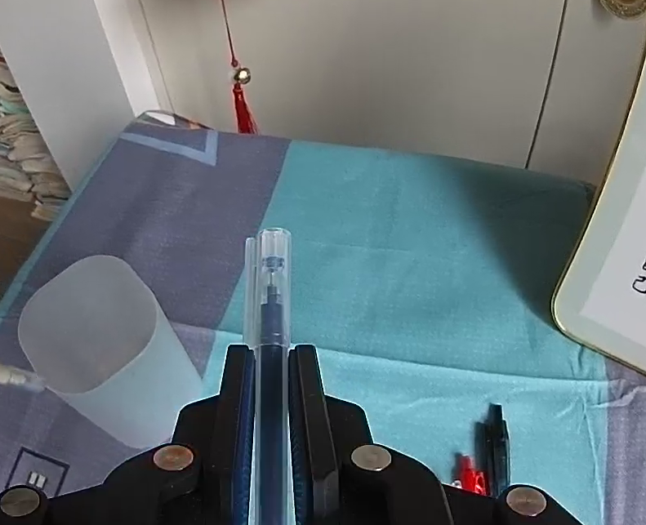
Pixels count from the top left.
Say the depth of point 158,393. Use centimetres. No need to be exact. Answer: 24 cm
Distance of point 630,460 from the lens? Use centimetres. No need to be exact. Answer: 25 cm
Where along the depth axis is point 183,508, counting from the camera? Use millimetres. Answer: 74 mm
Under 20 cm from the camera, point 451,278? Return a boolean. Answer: False
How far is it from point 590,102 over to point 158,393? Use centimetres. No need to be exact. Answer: 56 cm
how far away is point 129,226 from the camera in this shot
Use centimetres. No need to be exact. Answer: 38 cm
